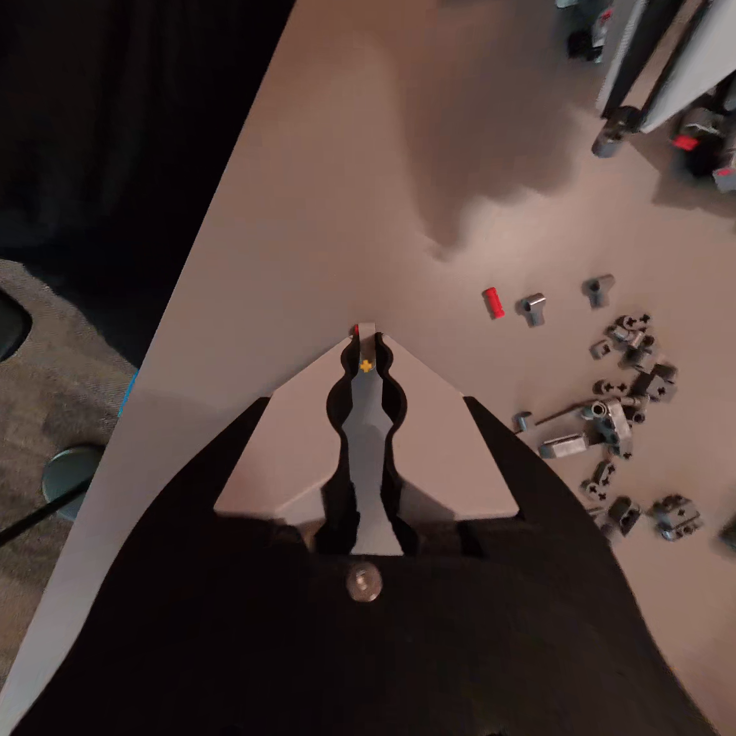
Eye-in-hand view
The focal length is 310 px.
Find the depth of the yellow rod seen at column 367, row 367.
15.3 cm
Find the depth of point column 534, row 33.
14.0 cm
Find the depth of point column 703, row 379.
17.0 cm
